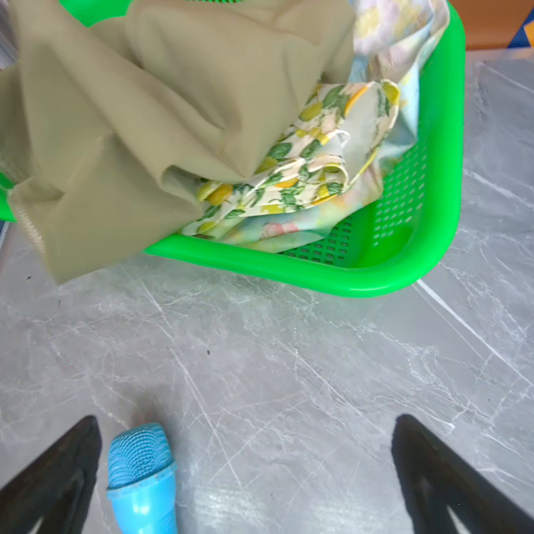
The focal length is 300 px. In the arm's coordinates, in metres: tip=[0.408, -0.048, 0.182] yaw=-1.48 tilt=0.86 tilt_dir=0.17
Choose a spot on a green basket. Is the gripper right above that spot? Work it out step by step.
Green basket: pixel (382, 249)
Spot straight below the gripper: (268, 407)
Gap right in the image: about 0.095 m
Gap up in the image: about 0.110 m
Image right, in the arm's axes = (cos(yaw), sin(yaw)) = (cos(-1.48), sin(-1.48)) = (0.091, -0.996)
Image up, in the arm's axes = (-sin(yaw), cos(yaw)) = (0.996, 0.091)
Move = gap right * image right + gap up * image up = 0.095 * (0.091, -0.996) + 0.110 * (0.996, 0.091) = (0.118, -0.085) m
New position = tip + move = (0.408, -0.048) + (0.118, -0.085) = (0.526, -0.133) m
Length of the move = sqrt(0.118^2 + (-0.085)^2) = 0.145 m
Lined up (within 0.02 m)? 0.145 >= 0.02, so no
